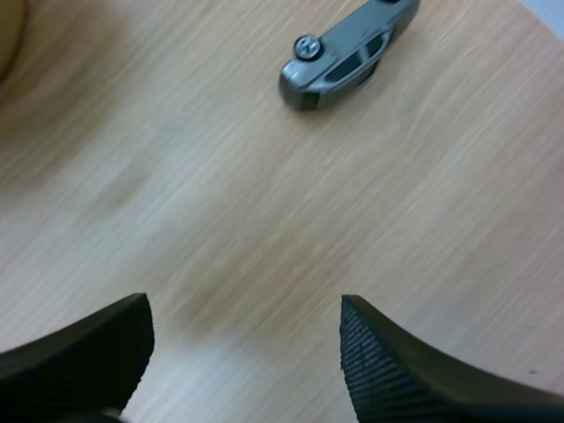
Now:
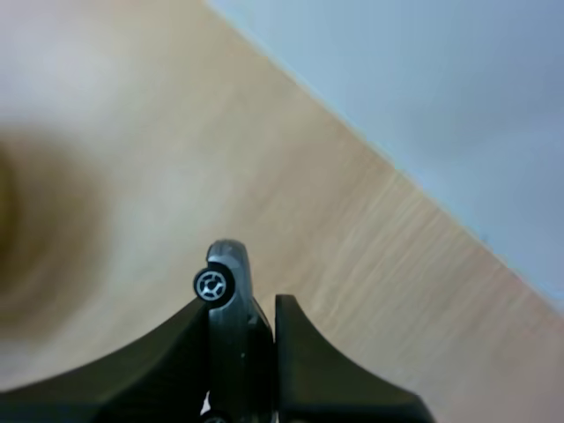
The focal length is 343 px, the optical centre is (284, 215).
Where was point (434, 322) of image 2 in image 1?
[529, 145]
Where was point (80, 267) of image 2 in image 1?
[116, 67]
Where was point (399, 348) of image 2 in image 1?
[488, 173]
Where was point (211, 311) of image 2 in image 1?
on the gripper
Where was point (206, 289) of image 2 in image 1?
moved
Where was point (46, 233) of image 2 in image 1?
[74, 26]
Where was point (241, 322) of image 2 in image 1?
moved
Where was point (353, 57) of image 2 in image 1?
out of view
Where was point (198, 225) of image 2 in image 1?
[258, 24]
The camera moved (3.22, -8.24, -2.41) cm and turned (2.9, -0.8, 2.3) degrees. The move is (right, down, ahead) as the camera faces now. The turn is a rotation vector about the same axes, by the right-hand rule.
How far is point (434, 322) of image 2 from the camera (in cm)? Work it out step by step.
Match in image 1: (529, 145)
Lens distortion: small
Without the rotation = (529, 145) rotated by (-2.9, 0.8, -2.3) degrees = (531, 152)
Disparity in y = 152 - 322 = -170 px
Pixels from centre = 152 - 215 = -63 px
Depth = (focal length * move down - pixels from centre * move ahead) / disparity = (343 * (-8.24) - (-63) * (-2.41)) / (-170) = (-2826.32 - 151.83) / (-170) = -2978.15 / (-170) = 17.5 cm
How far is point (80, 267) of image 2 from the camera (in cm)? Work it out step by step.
Match in image 1: (116, 67)
Lens distortion: small
Without the rotation = (116, 67) rotated by (-2.9, 0.8, -2.3) degrees = (120, 95)
Disparity in y = 95 - 267 = -172 px
Pixels from centre = 95 - 215 = -120 px
Depth = (focal length * move down - pixels from centre * move ahead) / disparity = (343 * (-8.24) - (-120) * (-2.41)) / (-172) = (-2826.32 - 289.2) / (-172) = -3115.52 / (-172) = 18.1 cm
